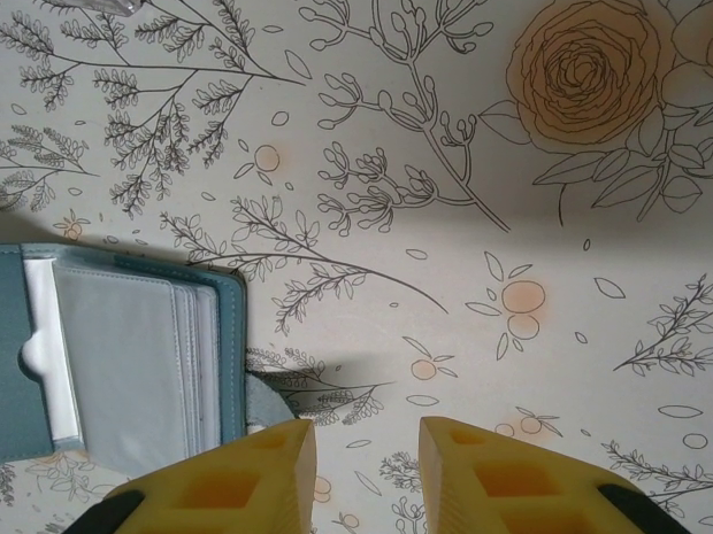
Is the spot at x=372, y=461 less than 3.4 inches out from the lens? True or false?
false
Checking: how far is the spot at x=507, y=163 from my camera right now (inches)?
5.1 inches
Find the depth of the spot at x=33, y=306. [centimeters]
19.0 centimeters
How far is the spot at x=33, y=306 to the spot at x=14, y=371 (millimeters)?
32 millimeters
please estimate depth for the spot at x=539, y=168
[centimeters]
12.7 centimeters
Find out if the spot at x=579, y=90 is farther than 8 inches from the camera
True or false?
false
